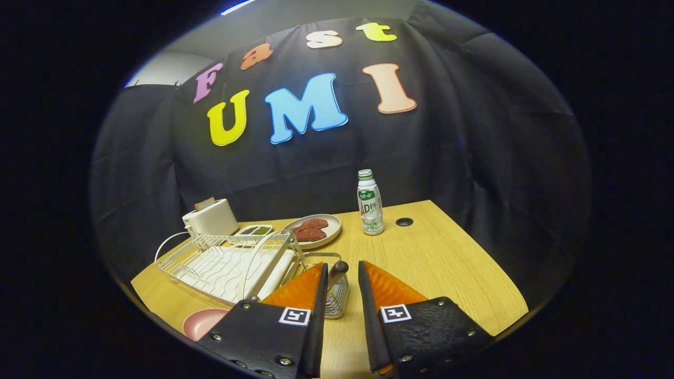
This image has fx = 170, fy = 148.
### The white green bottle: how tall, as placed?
Its top is 19.2 cm up.

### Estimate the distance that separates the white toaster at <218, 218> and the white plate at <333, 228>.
Close to 46.1 cm.

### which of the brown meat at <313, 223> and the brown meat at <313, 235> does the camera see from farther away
I'd go with the brown meat at <313, 223>.

